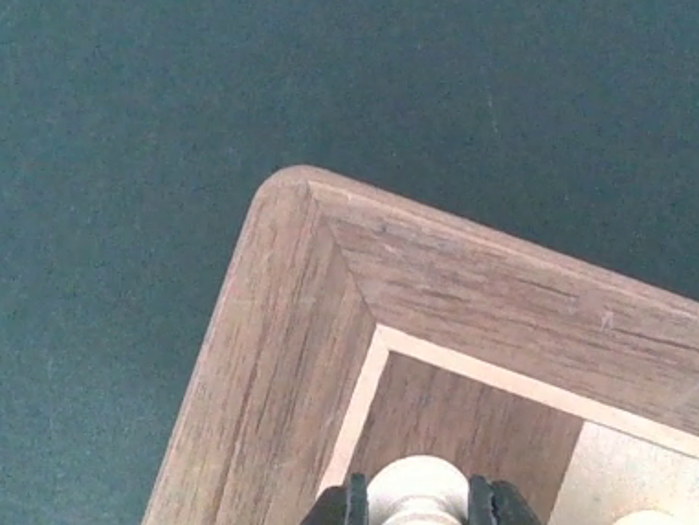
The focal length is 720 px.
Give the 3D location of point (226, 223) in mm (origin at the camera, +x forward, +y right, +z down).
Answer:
(132, -22, -7)

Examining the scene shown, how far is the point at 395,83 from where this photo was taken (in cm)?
13.0

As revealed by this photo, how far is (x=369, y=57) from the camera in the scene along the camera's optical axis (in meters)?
0.130

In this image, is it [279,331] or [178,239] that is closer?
[279,331]

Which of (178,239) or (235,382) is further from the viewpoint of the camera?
(178,239)

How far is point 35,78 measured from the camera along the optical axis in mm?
135

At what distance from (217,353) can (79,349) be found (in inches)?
1.58

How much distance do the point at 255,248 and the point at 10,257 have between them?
56 millimetres

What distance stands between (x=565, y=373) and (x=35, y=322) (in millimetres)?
95

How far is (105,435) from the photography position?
0.133 meters

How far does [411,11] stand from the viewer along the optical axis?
130 millimetres

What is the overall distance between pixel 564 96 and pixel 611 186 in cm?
1.8

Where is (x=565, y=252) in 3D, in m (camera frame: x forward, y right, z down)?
(0.126, 0.039, -0.002)

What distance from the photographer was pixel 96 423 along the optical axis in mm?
133

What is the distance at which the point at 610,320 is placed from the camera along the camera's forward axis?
0.102 m

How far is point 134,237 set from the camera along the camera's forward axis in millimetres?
133

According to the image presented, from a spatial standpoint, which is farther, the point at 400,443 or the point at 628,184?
the point at 628,184

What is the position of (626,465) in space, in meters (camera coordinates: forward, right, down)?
(0.101, 0.040, 0.029)

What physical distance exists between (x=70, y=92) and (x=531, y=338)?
0.094 metres

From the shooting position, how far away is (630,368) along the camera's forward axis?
101 millimetres

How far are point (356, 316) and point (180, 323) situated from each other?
0.042 metres
